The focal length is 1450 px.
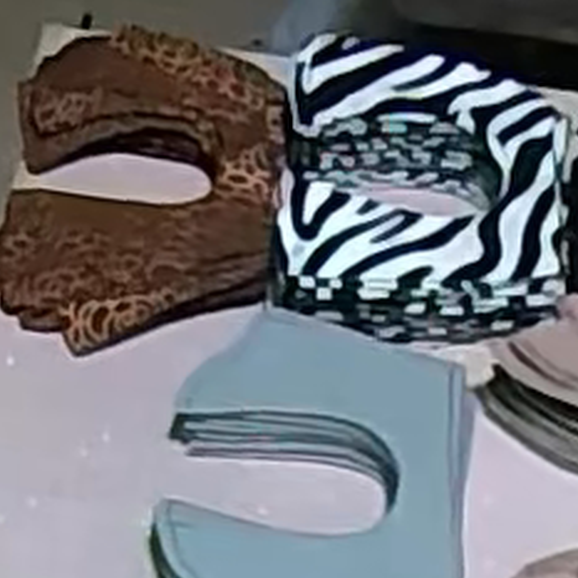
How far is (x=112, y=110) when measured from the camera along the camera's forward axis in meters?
0.734

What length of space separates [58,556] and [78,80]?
262 mm

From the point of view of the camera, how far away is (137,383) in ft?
2.165

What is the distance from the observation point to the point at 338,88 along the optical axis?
0.715 m

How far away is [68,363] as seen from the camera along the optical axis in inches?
26.24

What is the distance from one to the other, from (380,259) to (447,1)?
0.292 metres

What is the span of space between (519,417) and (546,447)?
0.017m

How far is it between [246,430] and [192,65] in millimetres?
214

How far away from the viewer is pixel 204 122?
2.415 feet

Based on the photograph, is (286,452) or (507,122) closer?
(286,452)

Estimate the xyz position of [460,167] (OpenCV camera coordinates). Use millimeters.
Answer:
(85, -61, 739)

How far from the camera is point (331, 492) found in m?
0.643

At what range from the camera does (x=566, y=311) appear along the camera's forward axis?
2.100ft

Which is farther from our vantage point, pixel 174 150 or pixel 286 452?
pixel 174 150

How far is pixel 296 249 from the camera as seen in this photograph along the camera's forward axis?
0.658 metres

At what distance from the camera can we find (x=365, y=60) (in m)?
0.728

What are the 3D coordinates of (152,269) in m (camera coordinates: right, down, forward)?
(-0.063, -0.009, 0.673)

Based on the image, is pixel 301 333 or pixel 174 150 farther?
pixel 174 150

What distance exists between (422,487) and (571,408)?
0.080 m

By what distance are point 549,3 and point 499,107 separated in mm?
184

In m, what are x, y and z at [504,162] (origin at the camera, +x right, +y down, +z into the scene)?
(0.103, -0.061, 0.710)
